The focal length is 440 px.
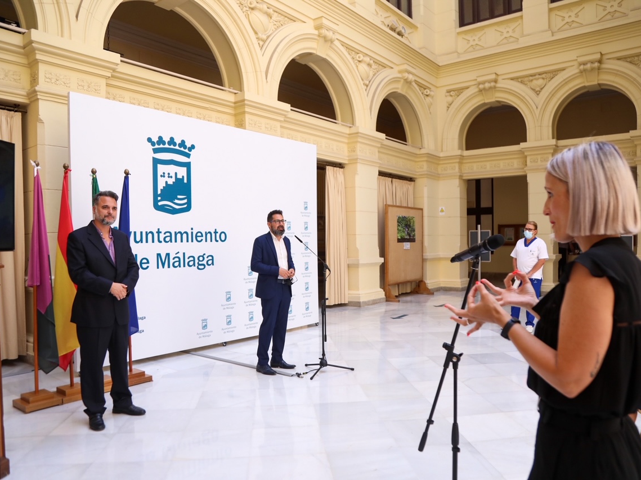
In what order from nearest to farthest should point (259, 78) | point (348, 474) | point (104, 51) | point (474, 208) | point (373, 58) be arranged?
point (348, 474), point (104, 51), point (259, 78), point (373, 58), point (474, 208)

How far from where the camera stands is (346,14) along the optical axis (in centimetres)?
836

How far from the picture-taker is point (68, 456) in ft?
9.46

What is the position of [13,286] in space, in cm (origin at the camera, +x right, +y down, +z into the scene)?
(-328, 50, 479)

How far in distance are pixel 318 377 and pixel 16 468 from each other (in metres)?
2.51

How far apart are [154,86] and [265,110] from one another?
5.43 ft

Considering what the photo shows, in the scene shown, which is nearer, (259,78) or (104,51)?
(104,51)

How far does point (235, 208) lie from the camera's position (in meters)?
5.70

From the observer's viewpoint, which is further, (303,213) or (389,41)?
(389,41)

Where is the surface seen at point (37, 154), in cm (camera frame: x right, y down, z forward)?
(-288, -87, 455)

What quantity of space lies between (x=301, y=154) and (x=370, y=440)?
461 cm

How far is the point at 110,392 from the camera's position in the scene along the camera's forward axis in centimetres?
399

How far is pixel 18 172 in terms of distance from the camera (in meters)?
4.80

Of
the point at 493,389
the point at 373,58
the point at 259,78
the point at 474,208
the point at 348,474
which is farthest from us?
the point at 474,208

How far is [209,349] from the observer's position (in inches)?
220

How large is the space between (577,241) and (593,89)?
10798 mm

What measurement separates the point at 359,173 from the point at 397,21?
12.7ft

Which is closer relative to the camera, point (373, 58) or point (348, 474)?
point (348, 474)

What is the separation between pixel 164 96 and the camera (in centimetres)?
577

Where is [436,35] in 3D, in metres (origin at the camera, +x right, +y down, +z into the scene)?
(2.99, -5.27, 11.31)

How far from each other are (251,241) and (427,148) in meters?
6.42

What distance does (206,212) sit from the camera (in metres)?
5.38

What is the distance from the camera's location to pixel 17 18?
280 inches
